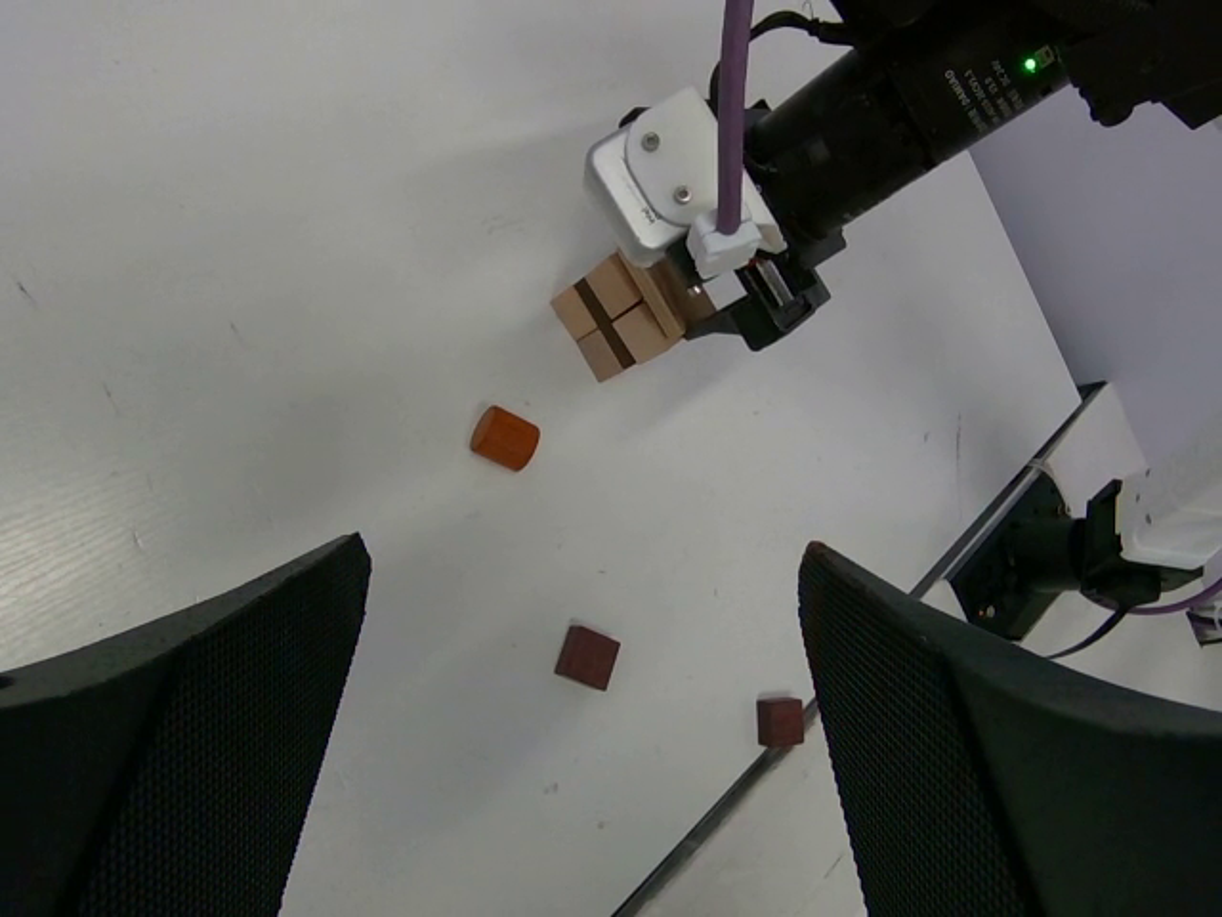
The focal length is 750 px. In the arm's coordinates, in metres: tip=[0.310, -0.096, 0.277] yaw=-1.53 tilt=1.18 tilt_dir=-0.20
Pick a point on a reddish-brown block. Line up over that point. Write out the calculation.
Reddish-brown block: at (587, 654)
Spot straight below the gripper: (333, 601)
Offset right in the image: about 0.143 m
Offset up in the image: about -0.025 m
Image right, in the arm's axes = (cos(yaw), sin(yaw)) = (cos(-1.53), sin(-1.53)) = (0.041, -0.999)
Image up, in the arm's axes = (-sin(yaw), cos(yaw)) = (0.999, 0.041)
Move = offset right * image right + offset up * image up = 0.143 * (0.041, -0.999) + (-0.025) * (0.999, 0.041) = (-0.019, -0.144) m
Goal = tip + move = (0.310, -0.096) + (-0.019, -0.144) = (0.291, -0.240) m
Distance to move = sqrt((-0.019)^2 + (-0.144)^2) = 0.145 m
Lined up before the move (within 0.02 m)? 0.145 >= 0.02, so no
